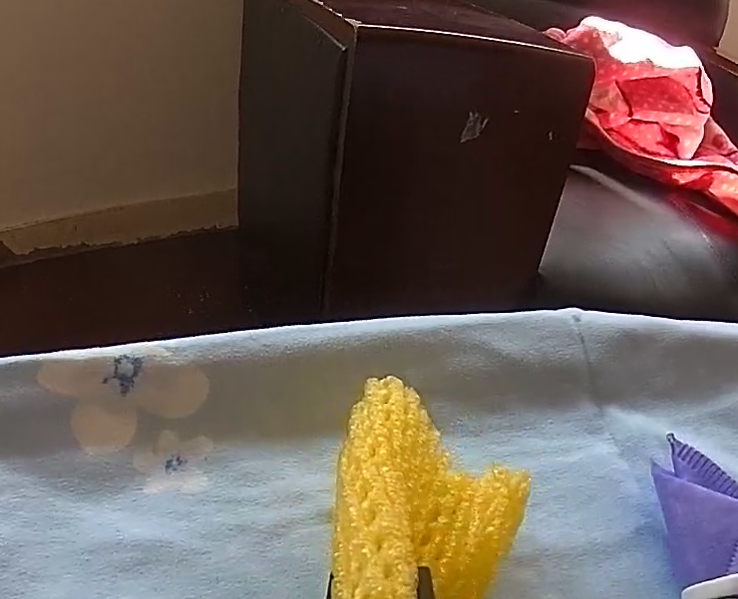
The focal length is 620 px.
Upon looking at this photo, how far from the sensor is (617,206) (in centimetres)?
62.9

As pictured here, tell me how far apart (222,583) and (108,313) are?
37.03 inches

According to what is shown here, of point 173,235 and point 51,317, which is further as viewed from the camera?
point 173,235

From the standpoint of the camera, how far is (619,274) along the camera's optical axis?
0.54 m

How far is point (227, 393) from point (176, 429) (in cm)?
1.8

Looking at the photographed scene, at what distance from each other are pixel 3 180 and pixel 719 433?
1.16 meters

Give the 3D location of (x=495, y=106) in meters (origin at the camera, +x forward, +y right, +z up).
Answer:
(0.410, 0.085, 0.138)

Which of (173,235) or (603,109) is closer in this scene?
(603,109)

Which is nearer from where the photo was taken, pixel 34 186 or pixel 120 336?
pixel 120 336

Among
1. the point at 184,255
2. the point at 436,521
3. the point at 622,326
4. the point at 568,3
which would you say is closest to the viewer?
the point at 436,521

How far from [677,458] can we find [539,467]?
42 millimetres

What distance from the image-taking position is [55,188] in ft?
3.41

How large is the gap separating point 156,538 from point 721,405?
0.20 metres

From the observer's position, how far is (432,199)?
43.8 cm

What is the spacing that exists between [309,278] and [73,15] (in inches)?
28.49

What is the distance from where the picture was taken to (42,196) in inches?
40.81

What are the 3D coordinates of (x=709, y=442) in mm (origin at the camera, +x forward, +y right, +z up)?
(186, 118, -44)

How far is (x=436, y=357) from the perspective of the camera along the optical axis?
7.31 inches

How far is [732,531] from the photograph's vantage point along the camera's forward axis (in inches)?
5.10

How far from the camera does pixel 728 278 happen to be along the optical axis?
59.1 centimetres

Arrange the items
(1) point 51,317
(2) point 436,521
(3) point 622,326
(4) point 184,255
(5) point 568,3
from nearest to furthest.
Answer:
(2) point 436,521, (3) point 622,326, (5) point 568,3, (1) point 51,317, (4) point 184,255

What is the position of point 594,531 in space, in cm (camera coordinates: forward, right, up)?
(15.3, 6.3, -6.2)

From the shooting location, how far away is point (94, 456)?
0.499 ft
